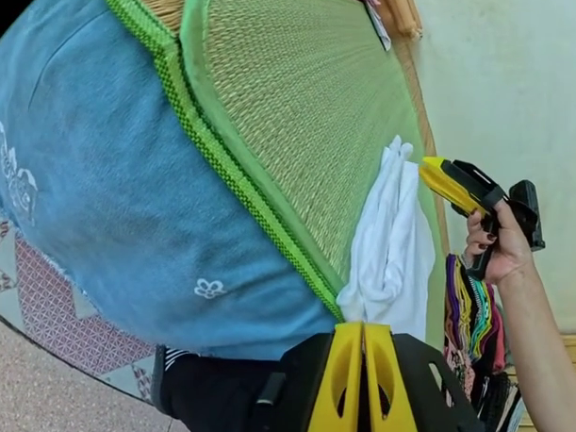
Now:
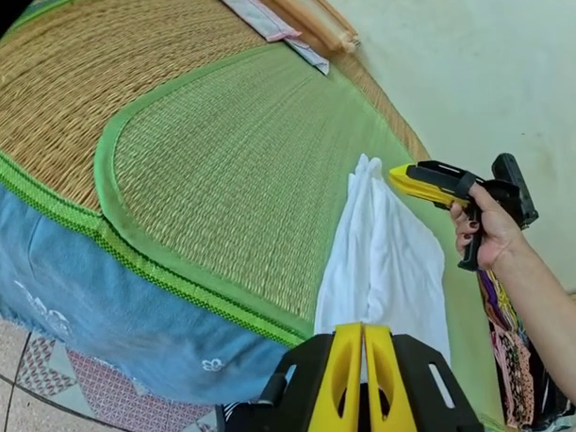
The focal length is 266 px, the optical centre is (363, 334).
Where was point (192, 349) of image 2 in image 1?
[194, 259]
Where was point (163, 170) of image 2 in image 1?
[251, 40]
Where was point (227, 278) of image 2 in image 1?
[278, 184]
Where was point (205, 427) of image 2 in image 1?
[139, 372]
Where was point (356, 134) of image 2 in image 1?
[395, 115]
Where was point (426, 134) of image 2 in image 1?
[442, 143]
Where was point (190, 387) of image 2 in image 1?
[159, 314]
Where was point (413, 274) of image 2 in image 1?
[415, 264]
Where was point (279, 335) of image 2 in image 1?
[309, 273]
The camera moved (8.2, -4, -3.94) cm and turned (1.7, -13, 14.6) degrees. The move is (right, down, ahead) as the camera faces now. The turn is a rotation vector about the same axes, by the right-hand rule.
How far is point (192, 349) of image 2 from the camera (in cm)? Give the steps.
Match in image 1: (194, 259)
Lens distortion: too large to triangulate
Depth ≈ 24.8 cm
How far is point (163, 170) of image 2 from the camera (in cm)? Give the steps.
Match in image 1: (251, 40)
Lens distortion: too large to triangulate
Depth ≈ 18.3 cm
